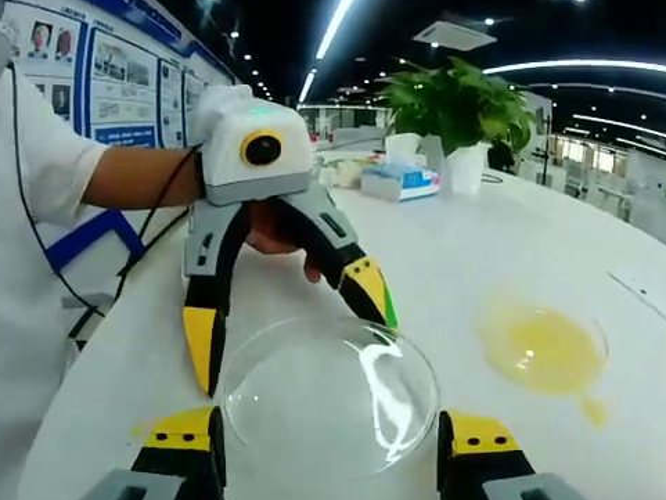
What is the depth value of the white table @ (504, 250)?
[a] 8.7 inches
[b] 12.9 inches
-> [b] 12.9 inches
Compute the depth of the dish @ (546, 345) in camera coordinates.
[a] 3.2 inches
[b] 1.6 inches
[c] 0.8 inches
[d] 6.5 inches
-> [d] 6.5 inches
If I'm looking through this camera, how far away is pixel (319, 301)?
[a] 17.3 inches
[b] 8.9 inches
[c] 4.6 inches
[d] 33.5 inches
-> [b] 8.9 inches
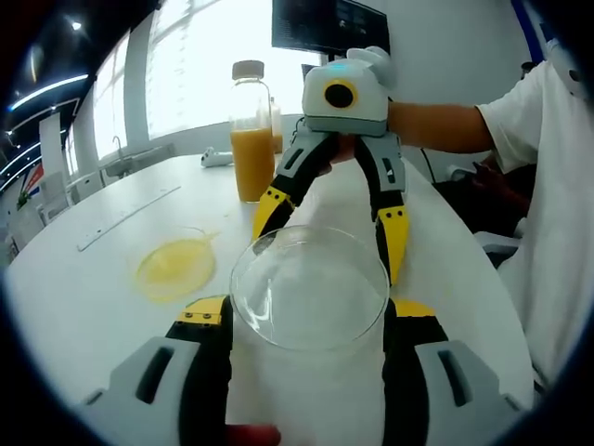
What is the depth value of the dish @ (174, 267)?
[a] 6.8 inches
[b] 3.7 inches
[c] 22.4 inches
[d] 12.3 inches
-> [a] 6.8 inches
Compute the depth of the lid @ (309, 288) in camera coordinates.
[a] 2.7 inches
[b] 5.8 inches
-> [b] 5.8 inches
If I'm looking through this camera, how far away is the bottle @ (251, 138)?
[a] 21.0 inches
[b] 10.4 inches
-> [b] 10.4 inches
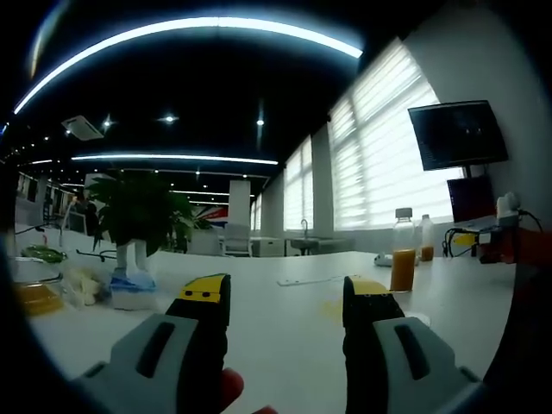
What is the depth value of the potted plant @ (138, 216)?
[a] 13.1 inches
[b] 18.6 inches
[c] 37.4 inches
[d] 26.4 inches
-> [a] 13.1 inches
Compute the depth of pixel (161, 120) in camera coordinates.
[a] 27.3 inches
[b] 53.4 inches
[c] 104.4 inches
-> [c] 104.4 inches
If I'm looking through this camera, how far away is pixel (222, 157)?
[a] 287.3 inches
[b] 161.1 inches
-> [b] 161.1 inches
